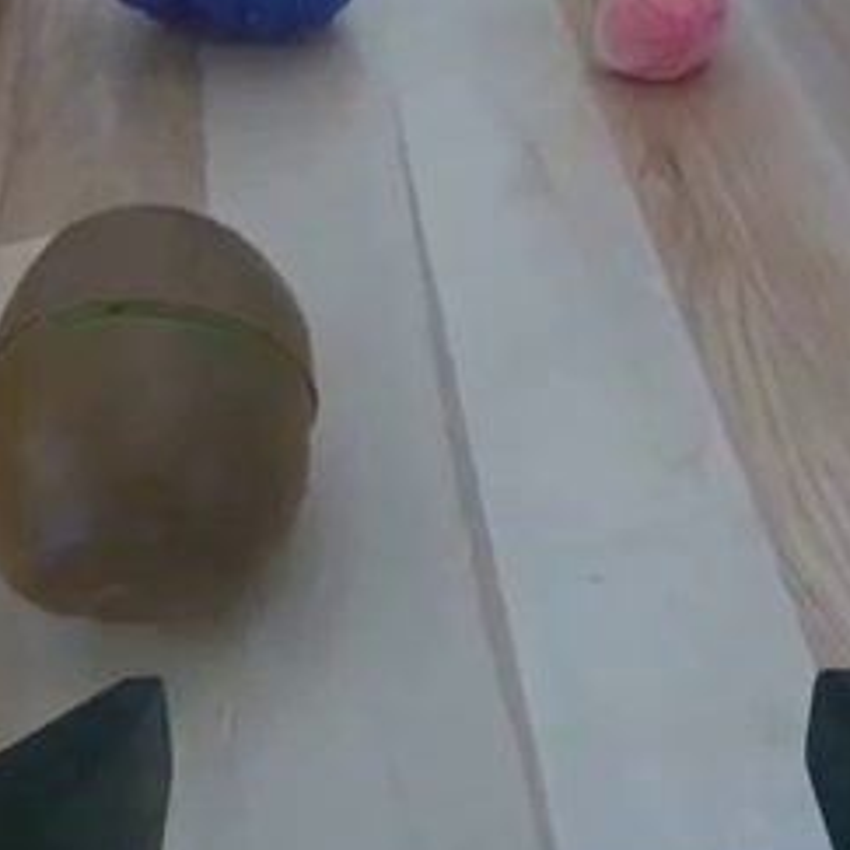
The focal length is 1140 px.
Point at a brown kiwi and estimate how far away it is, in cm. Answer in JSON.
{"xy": [141, 411], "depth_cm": 15.4}
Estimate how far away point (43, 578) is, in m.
0.160
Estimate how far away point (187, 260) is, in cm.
16.7
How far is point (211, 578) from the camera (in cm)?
16.3
